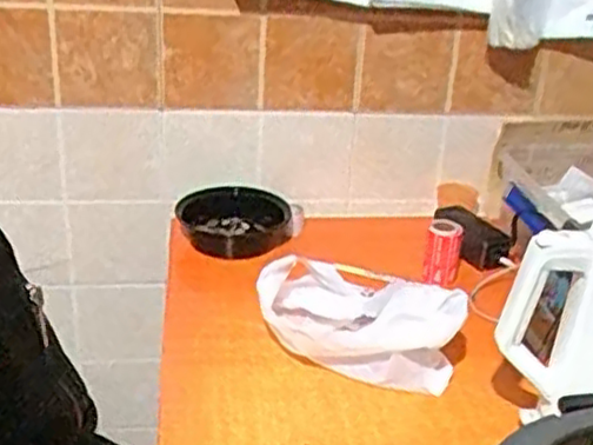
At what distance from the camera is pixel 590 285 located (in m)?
0.781

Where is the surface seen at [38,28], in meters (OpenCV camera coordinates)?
(-0.377, -0.282, 1.170)

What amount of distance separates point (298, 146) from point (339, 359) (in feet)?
1.467

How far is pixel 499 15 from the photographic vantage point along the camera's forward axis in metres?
1.256

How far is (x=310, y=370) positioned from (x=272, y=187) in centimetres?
42.0

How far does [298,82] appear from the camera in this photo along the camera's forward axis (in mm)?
1263

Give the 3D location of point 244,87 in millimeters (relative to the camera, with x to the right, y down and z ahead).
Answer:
(-82, -212, 1254)

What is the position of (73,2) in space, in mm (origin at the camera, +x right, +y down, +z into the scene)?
(-322, -317, 1157)

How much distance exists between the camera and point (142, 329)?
1360mm

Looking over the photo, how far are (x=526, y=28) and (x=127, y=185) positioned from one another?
0.678 metres

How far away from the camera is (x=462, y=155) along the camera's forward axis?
1.331 metres

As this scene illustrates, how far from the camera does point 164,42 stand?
120.4 cm

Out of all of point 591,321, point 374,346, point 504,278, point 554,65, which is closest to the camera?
point 591,321

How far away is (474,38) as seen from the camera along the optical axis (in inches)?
50.01

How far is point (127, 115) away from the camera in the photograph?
1240mm

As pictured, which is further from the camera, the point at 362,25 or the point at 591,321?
the point at 362,25

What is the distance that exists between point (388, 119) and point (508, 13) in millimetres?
253

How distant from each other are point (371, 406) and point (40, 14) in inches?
28.88

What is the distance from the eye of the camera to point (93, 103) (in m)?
1.221

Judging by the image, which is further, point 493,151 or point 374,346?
point 493,151

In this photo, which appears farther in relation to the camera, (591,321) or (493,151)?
(493,151)

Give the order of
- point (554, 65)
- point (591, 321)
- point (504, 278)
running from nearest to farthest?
point (591, 321)
point (504, 278)
point (554, 65)

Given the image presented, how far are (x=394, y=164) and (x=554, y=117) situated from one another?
0.281 meters
